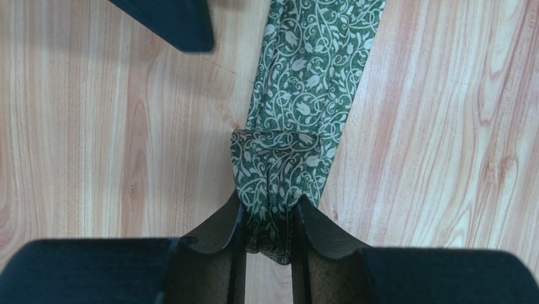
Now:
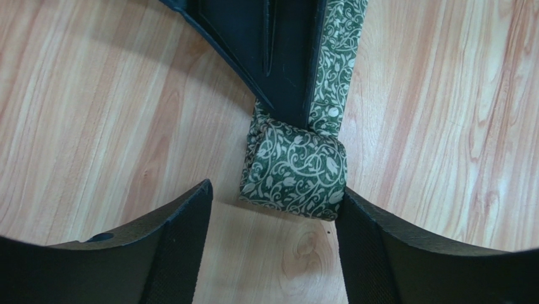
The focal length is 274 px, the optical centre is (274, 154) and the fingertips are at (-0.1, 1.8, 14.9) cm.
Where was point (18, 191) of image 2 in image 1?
[34, 217]
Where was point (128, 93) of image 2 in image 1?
[96, 113]
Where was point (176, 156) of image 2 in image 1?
[155, 167]
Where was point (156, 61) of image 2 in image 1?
[114, 75]
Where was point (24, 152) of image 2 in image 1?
[28, 183]
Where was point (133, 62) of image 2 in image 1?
[93, 81]
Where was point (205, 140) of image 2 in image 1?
[178, 148]
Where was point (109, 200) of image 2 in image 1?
[107, 216]
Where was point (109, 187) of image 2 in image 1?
[104, 204]
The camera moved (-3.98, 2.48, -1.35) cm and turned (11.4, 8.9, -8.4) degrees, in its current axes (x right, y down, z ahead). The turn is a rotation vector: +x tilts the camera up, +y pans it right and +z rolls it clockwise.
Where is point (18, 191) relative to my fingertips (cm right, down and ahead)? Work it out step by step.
In image 1: (34, 217)
Lens distortion: small
Corrected for the turn = (34, 217) rotated by (-11.4, -8.9, 8.4) degrees = (-87, 246)
Parallax in x = -87 - 18 = -105 px
Pixels from centre = -87 - 274 = -361 px
Depth = (focal length × move right - pixels from centre × move ahead) / parallax = (274 × (-3.98) - (-361) × (-1.35)) / (-105) = (-1090.52 - 487.35) / (-105) = -1577.87 / (-105) = 15.0 cm
Right of the camera ≈ -14.2 cm
Down from the camera ≈ 2.1 cm
Offset = (right, down, depth) - fingertips = (-14.2, 2.1, 15.0) - (-0.1, 1.8, 14.9) = (-14.1, 0.3, 0.1) cm
Between the fingers? no
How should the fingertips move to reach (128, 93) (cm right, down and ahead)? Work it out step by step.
In image 1: (96, 113)
Lens distortion: small
Corrected for the turn = (96, 113) rotated by (-11.4, -8.9, 8.4) degrees = (38, 135)
Parallax in x = 38 - 128 = -90 px
Pixels from centre = 38 - 274 = -236 px
Depth = (focal length × move right - pixels from centre × move ahead) / parallax = (274 × (-3.98) - (-236) × (-1.35)) / (-90) = (-1090.52 - 318.6) / (-90) = -1409.12 / (-90) = 15.7 cm
Right of the camera = (x - centre x) × depth / focal length = (128 - 274) × 15.7 / 274 = -8.4 cm
Down from the camera = (y - centre y) × depth / focal length = (93 - 154) × 15.7 / 274 = -3.5 cm
Offset = (right, down, depth) - fingertips = (-8.4, -3.5, 15.7) - (-0.1, 1.8, 14.9) = (-8.3, -5.3, 0.8) cm
Between the fingers? no
